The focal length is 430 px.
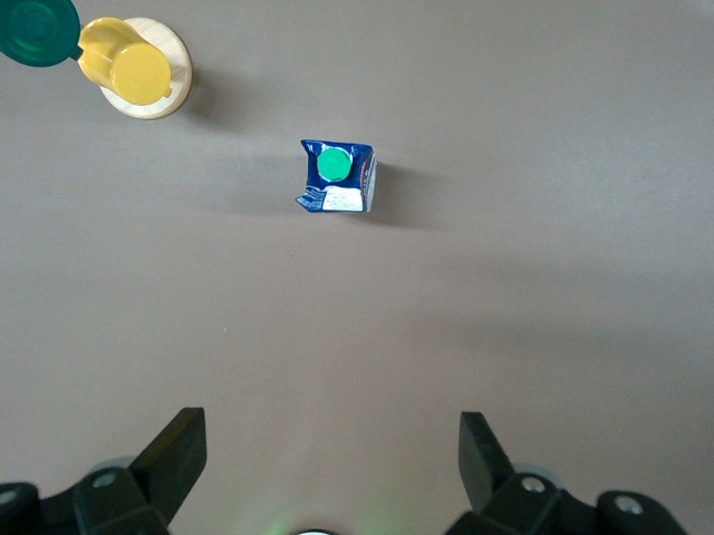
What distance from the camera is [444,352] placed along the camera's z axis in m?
0.65

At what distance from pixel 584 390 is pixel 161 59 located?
71.1 centimetres

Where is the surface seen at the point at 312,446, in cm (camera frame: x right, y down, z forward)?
(-7.6, 27.7, 68.4)

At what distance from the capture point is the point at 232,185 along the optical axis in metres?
0.62

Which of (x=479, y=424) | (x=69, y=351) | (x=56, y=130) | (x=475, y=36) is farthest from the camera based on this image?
(x=69, y=351)

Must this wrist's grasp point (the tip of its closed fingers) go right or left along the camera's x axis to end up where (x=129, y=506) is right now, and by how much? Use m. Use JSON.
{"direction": "left", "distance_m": 0.040}

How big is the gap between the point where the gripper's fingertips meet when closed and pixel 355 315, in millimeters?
482

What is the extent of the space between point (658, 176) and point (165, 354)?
0.77 m

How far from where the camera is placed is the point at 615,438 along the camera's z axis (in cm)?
65.8

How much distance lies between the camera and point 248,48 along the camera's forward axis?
23.24 inches

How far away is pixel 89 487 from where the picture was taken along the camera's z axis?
0.10 meters

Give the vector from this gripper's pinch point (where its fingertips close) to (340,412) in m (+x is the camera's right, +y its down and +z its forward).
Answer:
(-0.020, 0.157, 0.509)

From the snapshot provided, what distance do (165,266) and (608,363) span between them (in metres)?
0.68

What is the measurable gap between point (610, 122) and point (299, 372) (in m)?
0.57

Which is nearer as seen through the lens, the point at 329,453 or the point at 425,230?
the point at 425,230

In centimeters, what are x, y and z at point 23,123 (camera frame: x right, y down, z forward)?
(-48.6, -21.6, 62.0)

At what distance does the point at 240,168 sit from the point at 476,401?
494mm

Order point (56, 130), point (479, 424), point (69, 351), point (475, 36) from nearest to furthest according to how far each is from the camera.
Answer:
1. point (479, 424)
2. point (475, 36)
3. point (56, 130)
4. point (69, 351)

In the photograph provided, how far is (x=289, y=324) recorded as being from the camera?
0.65m

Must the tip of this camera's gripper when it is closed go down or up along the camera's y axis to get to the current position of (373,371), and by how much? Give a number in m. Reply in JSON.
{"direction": "down", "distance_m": 0.089}

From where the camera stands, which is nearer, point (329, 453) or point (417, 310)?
point (417, 310)

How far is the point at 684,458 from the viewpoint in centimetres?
65.9

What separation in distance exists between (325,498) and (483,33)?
733 millimetres

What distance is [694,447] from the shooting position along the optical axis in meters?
0.66

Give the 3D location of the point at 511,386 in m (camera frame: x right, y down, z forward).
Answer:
(0.228, 0.173, 0.652)

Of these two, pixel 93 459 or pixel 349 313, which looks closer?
pixel 349 313

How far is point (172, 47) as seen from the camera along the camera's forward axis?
0.59 meters
